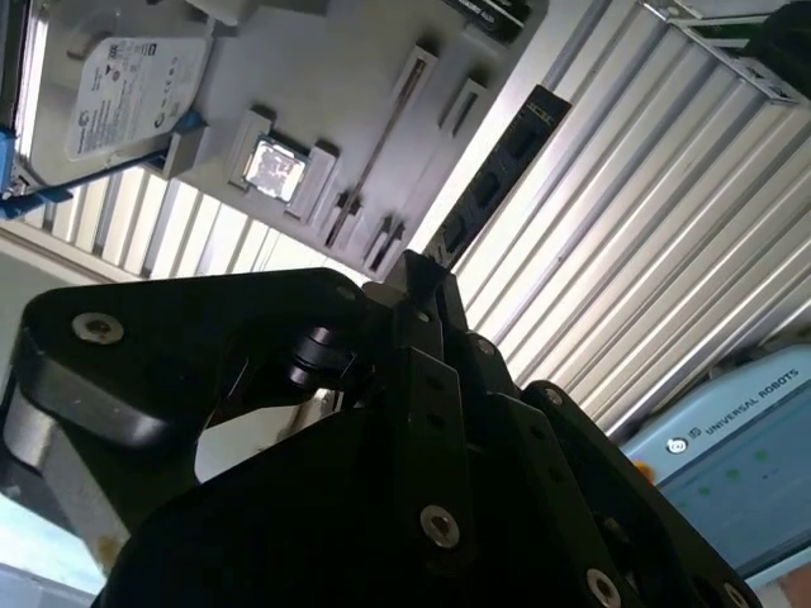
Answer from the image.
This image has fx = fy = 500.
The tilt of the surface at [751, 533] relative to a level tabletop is 1 deg.
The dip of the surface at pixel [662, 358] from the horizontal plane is 0 deg.
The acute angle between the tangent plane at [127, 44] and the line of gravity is 5 deg.
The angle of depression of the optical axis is 61 deg.
